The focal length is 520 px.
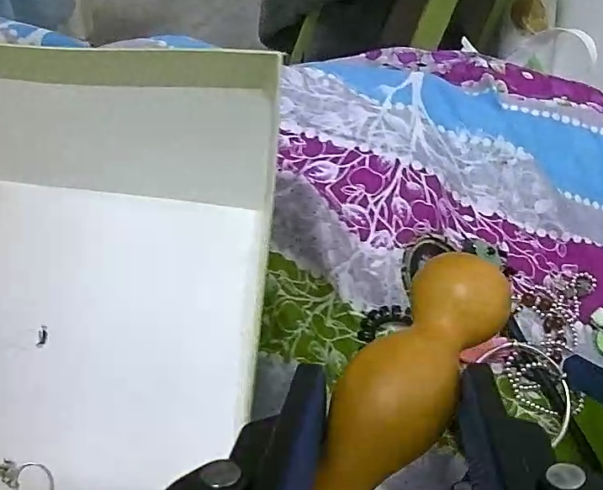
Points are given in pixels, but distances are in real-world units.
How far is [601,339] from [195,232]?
0.26 m

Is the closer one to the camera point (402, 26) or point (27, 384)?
point (27, 384)

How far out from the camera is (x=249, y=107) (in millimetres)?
219

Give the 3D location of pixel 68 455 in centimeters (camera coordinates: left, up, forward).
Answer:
(10.9, -9.3, 20.4)

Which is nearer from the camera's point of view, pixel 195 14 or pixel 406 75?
pixel 406 75

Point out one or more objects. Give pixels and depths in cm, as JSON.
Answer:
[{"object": "orange gourd-shaped ornament", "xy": [415, 365], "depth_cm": 11.5}, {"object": "open green box", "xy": [78, 62], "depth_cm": 19.6}]

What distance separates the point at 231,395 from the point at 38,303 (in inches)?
4.40

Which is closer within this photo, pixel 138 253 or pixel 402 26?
pixel 138 253

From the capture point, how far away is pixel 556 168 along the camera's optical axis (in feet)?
1.17

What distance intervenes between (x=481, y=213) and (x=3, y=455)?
0.31 m

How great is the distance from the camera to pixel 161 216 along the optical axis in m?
0.28

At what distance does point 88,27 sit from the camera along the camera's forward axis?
791 millimetres

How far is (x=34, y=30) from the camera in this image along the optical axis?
0.32m

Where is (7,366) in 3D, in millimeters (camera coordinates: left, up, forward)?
(147, -58, 221)

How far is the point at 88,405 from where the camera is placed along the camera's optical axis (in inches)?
8.62

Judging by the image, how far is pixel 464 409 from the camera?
4.22 inches

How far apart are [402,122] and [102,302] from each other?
0.22 meters

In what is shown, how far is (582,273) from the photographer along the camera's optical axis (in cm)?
31.0
